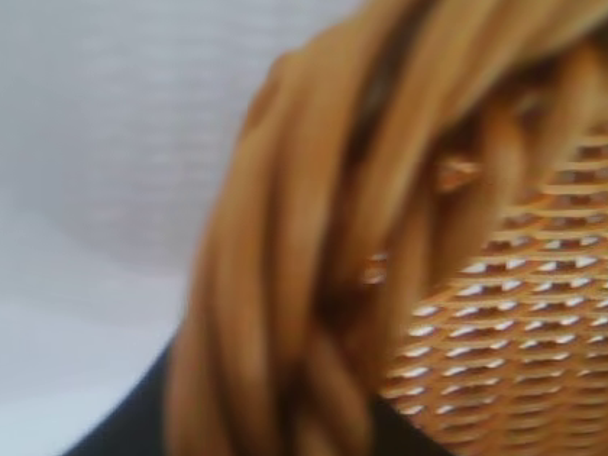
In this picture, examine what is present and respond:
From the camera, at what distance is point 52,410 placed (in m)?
0.219

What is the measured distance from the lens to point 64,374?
8.46 inches

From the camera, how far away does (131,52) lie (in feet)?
0.601

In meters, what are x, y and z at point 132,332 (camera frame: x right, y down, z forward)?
(-0.050, 0.031, 0.217)

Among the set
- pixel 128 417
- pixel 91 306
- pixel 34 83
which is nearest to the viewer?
pixel 128 417

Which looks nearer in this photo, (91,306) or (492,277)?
(492,277)

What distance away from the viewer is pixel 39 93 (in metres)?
0.179

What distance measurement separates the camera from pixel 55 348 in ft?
0.690

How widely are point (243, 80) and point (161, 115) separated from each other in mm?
24

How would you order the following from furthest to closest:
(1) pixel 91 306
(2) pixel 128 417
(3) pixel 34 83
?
(1) pixel 91 306 > (3) pixel 34 83 > (2) pixel 128 417

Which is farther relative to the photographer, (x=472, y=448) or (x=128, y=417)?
(x=472, y=448)

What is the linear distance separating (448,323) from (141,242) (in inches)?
3.36

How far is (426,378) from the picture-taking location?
0.187 meters

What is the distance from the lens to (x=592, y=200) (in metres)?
0.181

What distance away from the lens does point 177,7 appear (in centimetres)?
18.3

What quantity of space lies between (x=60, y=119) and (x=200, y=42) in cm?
4.0

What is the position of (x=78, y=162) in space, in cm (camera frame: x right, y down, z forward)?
(-5.8, -1.7, 19.0)

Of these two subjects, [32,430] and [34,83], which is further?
[32,430]

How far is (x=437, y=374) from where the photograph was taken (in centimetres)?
18.7

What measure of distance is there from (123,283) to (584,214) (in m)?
0.122

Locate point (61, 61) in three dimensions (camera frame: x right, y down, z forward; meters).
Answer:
(-0.059, -0.040, 0.178)

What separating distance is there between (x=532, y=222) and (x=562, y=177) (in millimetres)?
12

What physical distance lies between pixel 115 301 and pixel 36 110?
60mm
